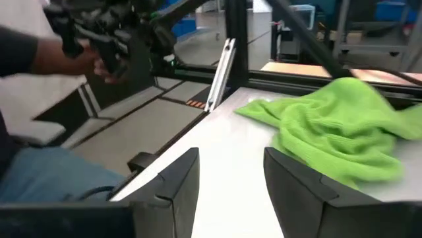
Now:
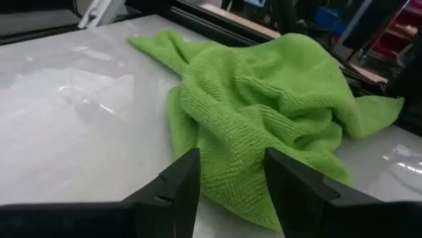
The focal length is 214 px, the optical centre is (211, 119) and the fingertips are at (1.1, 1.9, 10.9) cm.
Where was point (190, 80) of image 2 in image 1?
[285, 131]
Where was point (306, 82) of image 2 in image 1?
[357, 113]
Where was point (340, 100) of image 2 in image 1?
[383, 122]
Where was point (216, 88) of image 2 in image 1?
[299, 131]
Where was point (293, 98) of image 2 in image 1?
[348, 127]
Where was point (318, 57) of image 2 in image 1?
[363, 92]
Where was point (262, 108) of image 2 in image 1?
[328, 136]
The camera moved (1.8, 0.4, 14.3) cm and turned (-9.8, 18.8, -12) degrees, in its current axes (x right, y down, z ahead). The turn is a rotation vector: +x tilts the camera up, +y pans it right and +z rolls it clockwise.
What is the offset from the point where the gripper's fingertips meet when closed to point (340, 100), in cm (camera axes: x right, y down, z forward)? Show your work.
Match in image 1: (383, 122)
Lens distortion: small
Without the rotation = (383, 122) rotated by (9.8, -18.8, 12) degrees = (289, 111)
Disparity in x = 289 - 340 = -51 px
Pixels from centre = 289 - 211 = 78 px
Depth = (focal length * move right - pixels from centre * move ahead) / disparity = (214 * 1.8 - 78 * 14.3) / (-51) = (385.2 - 1115.4) / (-51) = -730.2 / (-51) = 14.3 cm
Right of the camera = (x - centre x) * depth / focal length = (340 - 211) * 14.3 / 214 = 8.6 cm
Down from the camera = (y - centre y) * depth / focal length = (100 - 119) * 14.3 / 214 = -1.3 cm
From the fingertips = (right, down, depth) - fingertips = (8.6, -1.3, 14.3) - (1.1, 1.9, 10.9) = (7.5, -3.2, 3.4) cm
Between the fingers? no
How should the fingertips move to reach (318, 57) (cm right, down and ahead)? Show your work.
Match in image 1: (363, 92)
Lens distortion: small
Without the rotation = (363, 92) rotated by (9.8, -18.8, 12) degrees = (282, 83)
Disparity in x = 282 - 318 = -36 px
Pixels from centre = 282 - 211 = 71 px
Depth = (focal length * move right - pixels from centre * move ahead) / disparity = (214 * 1.8 - 71 * 14.3) / (-36) = (385.2 - 1015.3) / (-36) = -630.1 / (-36) = 17.5 cm
Right of the camera = (x - centre x) * depth / focal length = (318 - 211) * 17.5 / 214 = 8.8 cm
Down from the camera = (y - centre y) * depth / focal length = (57 - 119) * 17.5 / 214 = -5.1 cm
From the fingertips = (right, down, depth) - fingertips = (8.8, -5.1, 17.5) - (1.1, 1.9, 10.9) = (7.7, -7.0, 6.6) cm
Between the fingers? no
